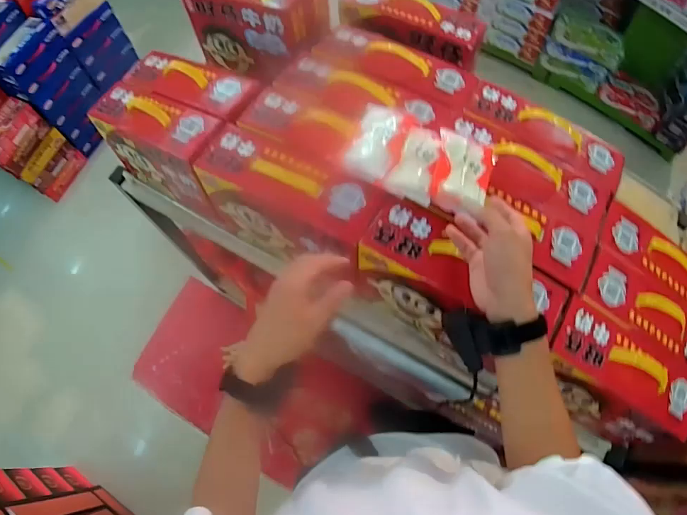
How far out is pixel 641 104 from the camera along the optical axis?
1644 millimetres

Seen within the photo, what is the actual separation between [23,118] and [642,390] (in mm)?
2138

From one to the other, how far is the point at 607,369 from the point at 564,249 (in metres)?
0.172

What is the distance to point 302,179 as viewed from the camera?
1.928ft

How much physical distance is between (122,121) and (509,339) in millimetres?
663

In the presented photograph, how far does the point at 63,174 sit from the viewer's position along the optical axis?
1.780m

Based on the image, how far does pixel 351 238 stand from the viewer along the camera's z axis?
0.560 meters

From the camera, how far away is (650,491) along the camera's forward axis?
63.7 cm

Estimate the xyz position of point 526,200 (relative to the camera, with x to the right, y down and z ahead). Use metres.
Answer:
(0.255, -0.086, 0.571)

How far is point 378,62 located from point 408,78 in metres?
0.057

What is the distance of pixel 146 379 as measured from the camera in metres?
1.554

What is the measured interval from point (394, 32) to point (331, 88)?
0.211m

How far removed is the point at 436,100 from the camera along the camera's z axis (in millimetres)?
640

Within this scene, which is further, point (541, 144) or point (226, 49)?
point (226, 49)

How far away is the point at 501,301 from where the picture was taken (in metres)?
0.409

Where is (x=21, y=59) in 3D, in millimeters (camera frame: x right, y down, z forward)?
(-1245, -835, 1237)

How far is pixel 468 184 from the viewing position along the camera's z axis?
531mm

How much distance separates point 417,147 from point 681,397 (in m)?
0.515

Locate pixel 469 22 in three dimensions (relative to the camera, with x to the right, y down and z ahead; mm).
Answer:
(233, -449, 709)
